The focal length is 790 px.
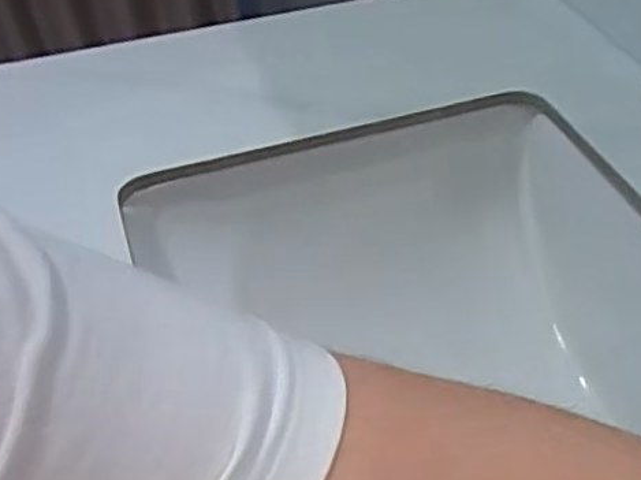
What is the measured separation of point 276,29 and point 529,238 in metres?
0.273

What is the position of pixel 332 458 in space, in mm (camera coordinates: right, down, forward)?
(3, 57, 202)

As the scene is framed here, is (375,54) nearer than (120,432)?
No

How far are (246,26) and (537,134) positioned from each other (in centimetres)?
25.7

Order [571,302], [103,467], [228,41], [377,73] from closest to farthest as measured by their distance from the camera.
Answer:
[103,467] → [571,302] → [228,41] → [377,73]

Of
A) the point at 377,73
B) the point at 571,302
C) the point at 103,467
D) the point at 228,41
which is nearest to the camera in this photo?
the point at 103,467

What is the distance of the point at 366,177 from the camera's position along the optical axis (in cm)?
57.5

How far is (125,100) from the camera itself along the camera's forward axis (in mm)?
636

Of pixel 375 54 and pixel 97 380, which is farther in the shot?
pixel 375 54

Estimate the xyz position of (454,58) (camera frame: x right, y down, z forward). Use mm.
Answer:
(124, -165, 730)

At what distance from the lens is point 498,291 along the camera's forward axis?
592 millimetres

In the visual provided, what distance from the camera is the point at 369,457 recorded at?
0.204 meters

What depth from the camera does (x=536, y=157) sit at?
58.6 cm

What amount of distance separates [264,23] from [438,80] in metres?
0.173

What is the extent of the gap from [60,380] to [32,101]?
0.513m

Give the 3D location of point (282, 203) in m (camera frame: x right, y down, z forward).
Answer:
(-0.026, -0.025, 0.568)

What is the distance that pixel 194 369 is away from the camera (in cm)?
20.3

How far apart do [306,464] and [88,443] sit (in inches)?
2.06

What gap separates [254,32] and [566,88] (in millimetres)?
283

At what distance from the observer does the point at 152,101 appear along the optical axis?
0.622 meters

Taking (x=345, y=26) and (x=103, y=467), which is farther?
(x=345, y=26)

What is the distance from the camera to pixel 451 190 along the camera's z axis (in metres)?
0.588

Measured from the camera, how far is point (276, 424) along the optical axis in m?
0.202
